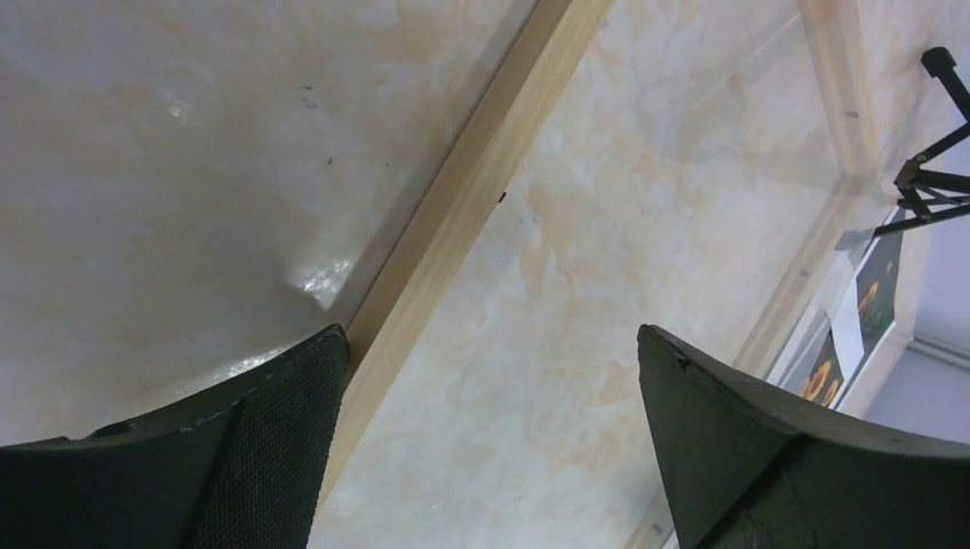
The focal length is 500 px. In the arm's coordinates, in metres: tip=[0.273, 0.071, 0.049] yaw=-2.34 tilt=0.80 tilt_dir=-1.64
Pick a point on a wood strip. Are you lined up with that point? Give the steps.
Wood strip: at (412, 283)
Spot straight below the gripper: (440, 305)
Gap right in the picture ~ -0.012 m
Gap up in the picture ~ 0.012 m
Picture right, in the arm's axes = (cos(yaw), sin(yaw)) = (cos(-2.34), sin(-2.34)) = (-0.696, -0.718)
Picture up, in the arm's axes = (-sin(yaw), cos(yaw)) = (0.718, -0.696)
Move = gap right * picture right + gap up * picture up = -0.012 * (-0.696, -0.718) + 0.012 * (0.718, -0.696) = (0.017, 0.000) m
New position = tip + move = (0.273, 0.071) + (0.017, 0.000) = (0.290, 0.071) m
Distance to move = sqrt(0.017**2 + 0.000**2) = 0.017 m
Lined up (within 0.02 m)? 0.017 < 0.02, so yes
